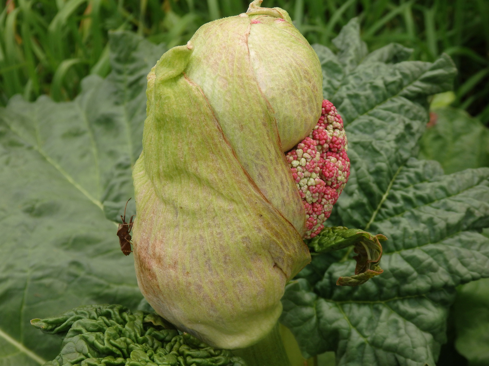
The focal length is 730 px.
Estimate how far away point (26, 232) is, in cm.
32.4
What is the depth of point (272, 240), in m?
0.236
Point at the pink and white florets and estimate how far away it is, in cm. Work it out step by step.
Pixel: (321, 168)
Endpoints: (310, 238), (329, 102)
Span in the image = sqrt((329 - 310)^2 + (238 - 102)^2) = 137 px
Actual span ≈ 4.7 cm
Distance from the camera = focal length * actual span / span in the image = 730 * 4.7 / 137 = 25.0 cm
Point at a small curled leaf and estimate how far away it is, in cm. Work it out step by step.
Pixel: (360, 248)
Endpoints: (320, 232), (383, 271)
Span in the image = sqrt((383 - 320)^2 + (271 - 232)^2) = 74 px
Actual span ≈ 2.5 cm
Distance from the camera = focal length * actual span / span in the image = 730 * 2.5 / 74 = 24.7 cm
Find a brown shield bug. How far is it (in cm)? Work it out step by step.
Pixel: (125, 232)
Endpoints: (124, 255), (127, 199)
Span in the image = sqrt((127 - 124)^2 + (255 - 199)^2) = 56 px
Actual span ≈ 2.0 cm
Distance from the camera = focal length * actual span / span in the image = 730 * 2.0 / 56 = 26.1 cm
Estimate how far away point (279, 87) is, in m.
0.230
